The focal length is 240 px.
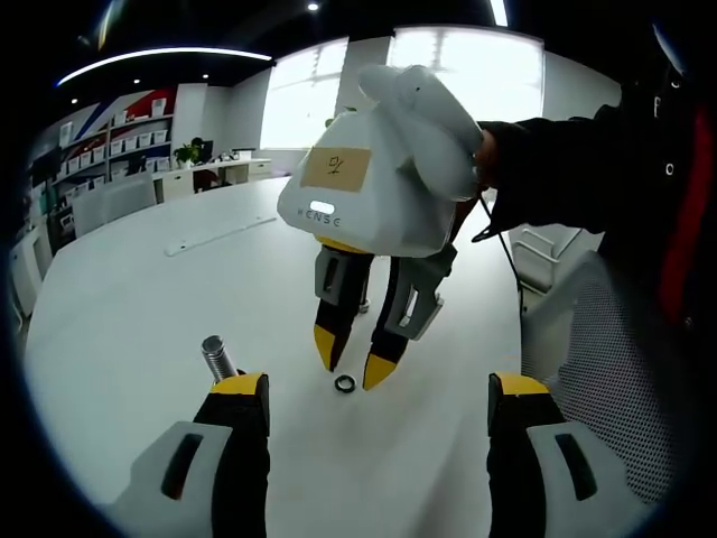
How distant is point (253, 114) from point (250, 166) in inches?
62.00

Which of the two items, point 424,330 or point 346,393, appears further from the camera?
point 346,393

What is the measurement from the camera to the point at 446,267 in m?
0.133

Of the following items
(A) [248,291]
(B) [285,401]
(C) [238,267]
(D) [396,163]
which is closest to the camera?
(D) [396,163]

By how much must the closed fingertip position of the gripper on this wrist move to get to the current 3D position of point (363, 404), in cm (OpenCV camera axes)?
(-1.1, 5.2, 6.5)

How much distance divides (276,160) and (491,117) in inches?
128.69

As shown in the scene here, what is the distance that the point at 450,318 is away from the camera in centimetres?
30.4

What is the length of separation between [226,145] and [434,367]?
5746 mm

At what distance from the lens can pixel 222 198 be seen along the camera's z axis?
0.716 metres

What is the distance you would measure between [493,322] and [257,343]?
1.009ft

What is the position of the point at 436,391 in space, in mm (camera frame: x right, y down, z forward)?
(61, 111, 200)

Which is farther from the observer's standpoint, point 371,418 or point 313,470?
point 371,418

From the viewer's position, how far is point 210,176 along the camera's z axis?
286.8 cm

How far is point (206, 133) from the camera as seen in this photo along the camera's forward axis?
11.845 ft

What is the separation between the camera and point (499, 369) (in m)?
0.228

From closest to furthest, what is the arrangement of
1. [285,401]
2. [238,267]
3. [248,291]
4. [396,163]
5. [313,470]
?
[396,163] < [313,470] < [285,401] < [248,291] < [238,267]

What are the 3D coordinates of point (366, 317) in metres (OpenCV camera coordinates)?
(-0.006, 0.052, 0.283)

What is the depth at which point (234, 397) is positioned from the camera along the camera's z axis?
0.074 m

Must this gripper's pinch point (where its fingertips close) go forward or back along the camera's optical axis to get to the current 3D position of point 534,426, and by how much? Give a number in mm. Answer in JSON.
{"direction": "back", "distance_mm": 58}

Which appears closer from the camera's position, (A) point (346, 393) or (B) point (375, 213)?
(B) point (375, 213)

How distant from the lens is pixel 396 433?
159mm

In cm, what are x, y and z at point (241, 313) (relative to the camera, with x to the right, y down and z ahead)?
(-15.7, 4.6, 25.2)

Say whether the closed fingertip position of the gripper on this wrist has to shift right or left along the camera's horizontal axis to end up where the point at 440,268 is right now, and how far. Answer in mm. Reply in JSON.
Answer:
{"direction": "right", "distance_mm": 36}

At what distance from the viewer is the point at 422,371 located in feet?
0.724

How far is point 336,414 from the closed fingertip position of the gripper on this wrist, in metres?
0.084

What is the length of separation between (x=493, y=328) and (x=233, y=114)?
5.743 meters

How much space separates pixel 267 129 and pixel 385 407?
456.3 cm
